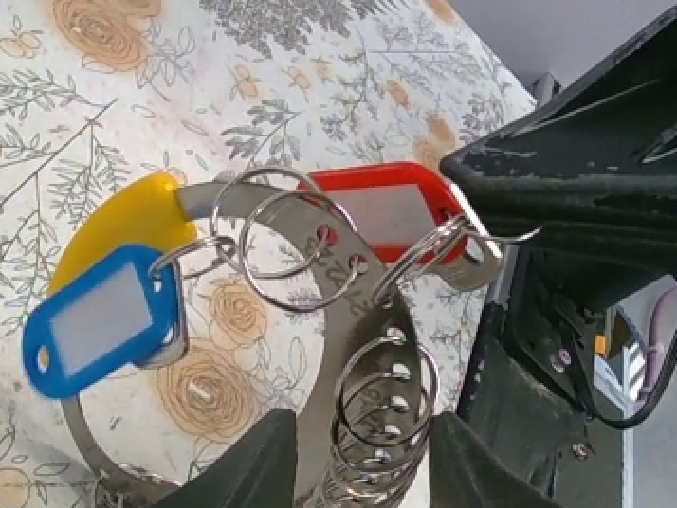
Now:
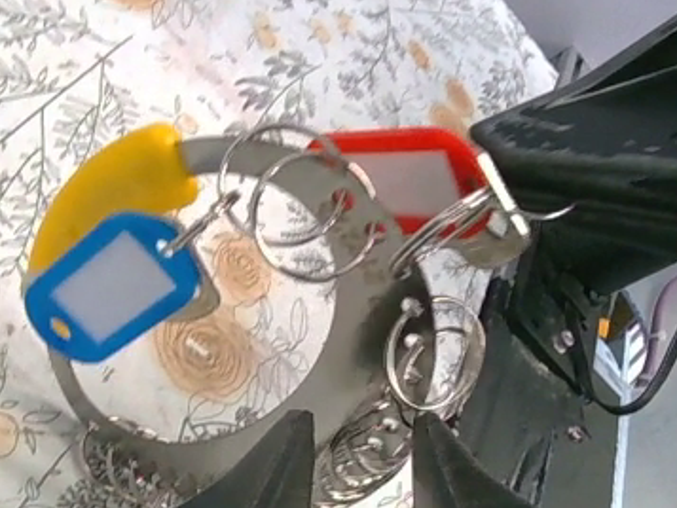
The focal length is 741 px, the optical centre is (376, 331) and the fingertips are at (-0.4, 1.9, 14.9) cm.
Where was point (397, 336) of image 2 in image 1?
[384, 365]
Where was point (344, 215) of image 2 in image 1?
[328, 249]
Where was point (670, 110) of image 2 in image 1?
[629, 130]
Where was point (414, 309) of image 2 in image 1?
[397, 338]
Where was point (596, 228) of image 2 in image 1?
[570, 246]
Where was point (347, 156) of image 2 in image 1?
[327, 194]
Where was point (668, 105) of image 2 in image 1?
[627, 125]
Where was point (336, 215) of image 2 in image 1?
[321, 249]
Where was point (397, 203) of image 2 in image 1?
[376, 235]
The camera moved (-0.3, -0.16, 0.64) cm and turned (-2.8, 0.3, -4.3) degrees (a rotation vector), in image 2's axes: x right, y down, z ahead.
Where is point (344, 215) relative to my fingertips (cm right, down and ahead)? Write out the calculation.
Match in image 1: (328, 249)
Lens distortion: small
With the camera's turn undone = (328, 249) rotated by (2.8, -0.3, 4.3) degrees = (331, 209)
Parallax in x = 331 − 344 = -13 px
Pixels from centre = 331 − 376 = -45 px
Depth = (focal length × move right − pixels from centre × move ahead) / parallax = (741 × (-0.3) − (-45) × 0.64) / (-13) = (-222.3 − (-28.8)) / (-13) = -193.5 / (-13) = 14.9 cm
Right of the camera = (x − centre x) × depth / focal length = (344 − 376) × 14.9 / 741 = -0.6 cm
Down from the camera = (y − centre y) × depth / focal length = (215 − 331) × 14.9 / 741 = -2.3 cm
From the fingertips = (right, down, depth) − fingertips = (-0.6, -2.3, 14.9) − (-0.4, 1.9, 14.9) = (-0.2, -4.2, 0.0) cm
Is that point where the fingertips would close? no
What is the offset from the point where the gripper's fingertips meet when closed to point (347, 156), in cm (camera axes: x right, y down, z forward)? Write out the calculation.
Match in image 1: (327, 194)
Lens distortion: small
With the camera's turn undone = (327, 194) rotated by (2.8, -0.3, 4.3) degrees = (334, 153)
Parallax in x = 334 − 347 = -13 px
Pixels from centre = 334 − 376 = -42 px
Depth = (focal length × move right − pixels from centre × move ahead) / parallax = (741 × (-0.3) − (-42) × 0.64) / (-13) = (-222.3 − (-26.88)) / (-13) = -195.42 / (-13) = 15.0 cm
Right of the camera = (x − centre x) × depth / focal length = (347 − 376) × 15.0 / 741 = -0.6 cm
Down from the camera = (y − centre y) × depth / focal length = (156 − 331) × 15.0 / 741 = -3.5 cm
From the fingertips = (right, down, depth) − fingertips = (-0.6, -3.5, 15.0) − (-0.4, 1.9, 14.9) = (-0.2, -5.4, 0.1) cm
Is that point where the fingertips would close? no
